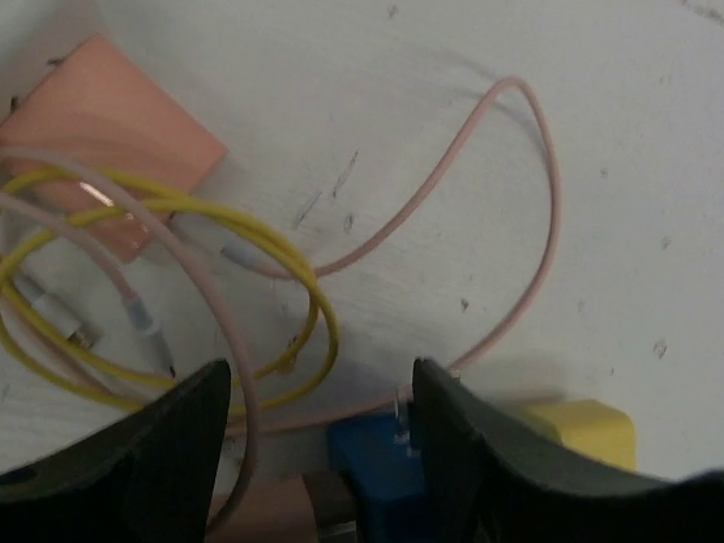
Say the depth of the yellow plug near (587,428). Tell me briefly.
Answer:
Looking through the camera, the yellow plug near (587,428) is about 171 millimetres away.
How far is the pink adapter near (107,161) from me, looking through this camera? Tell me briefly.
Answer:
The z-distance from the camera to the pink adapter near (107,161) is 124 millimetres.
What's the depth to the blue block near (381,487)? Tell me briefly.
Answer:
Along the camera's viewing axis, the blue block near (381,487) is 130 millimetres out.
Where along the depth axis is the spot at (611,119), counting from the camera? Tell me briefly.
Answer:
The spot at (611,119) lies at roughly 209 millimetres from the camera.
